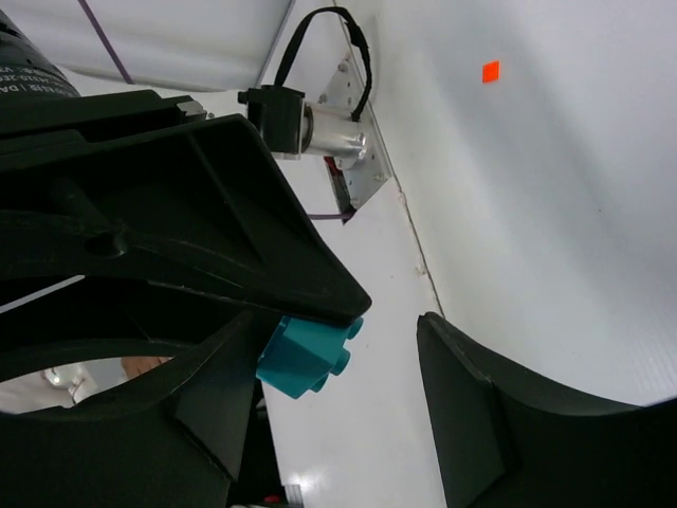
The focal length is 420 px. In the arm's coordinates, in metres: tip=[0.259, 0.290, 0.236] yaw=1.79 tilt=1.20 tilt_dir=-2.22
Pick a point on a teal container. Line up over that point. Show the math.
Teal container: pixel (307, 356)
Going straight down, the gripper lands at: (338, 319)
Error right in the picture: about 0.004 m
Error up in the picture: about -0.010 m
Picture right, in the arm's axes = (cos(yaw), sin(yaw)) = (cos(1.79), sin(1.79)) = (-0.217, 0.976)
Picture up, in the arm's axes = (-sin(yaw), cos(yaw)) = (-0.976, -0.217)
Move = error right * picture right + error up * picture up = 0.004 * (-0.217, 0.976) + (-0.010) * (-0.976, -0.217) = (0.009, 0.006) m
Target = tip + move = (0.259, 0.290) + (0.009, 0.006) = (0.268, 0.296) m
Length of the move = sqrt(0.009^2 + 0.006^2) = 0.011 m
Lined up to begin with (within 0.02 m)? 0.011 < 0.02, so yes
